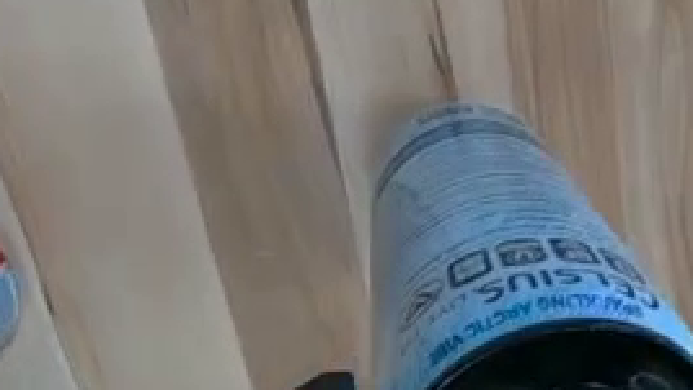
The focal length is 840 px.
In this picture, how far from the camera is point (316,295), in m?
0.280 m.

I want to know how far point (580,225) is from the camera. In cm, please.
15.0 cm.

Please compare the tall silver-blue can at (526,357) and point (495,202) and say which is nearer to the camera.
The tall silver-blue can at (526,357).

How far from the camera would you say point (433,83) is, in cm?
25.9 cm.

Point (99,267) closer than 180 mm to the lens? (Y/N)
N.

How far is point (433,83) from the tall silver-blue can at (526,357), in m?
0.154 m.

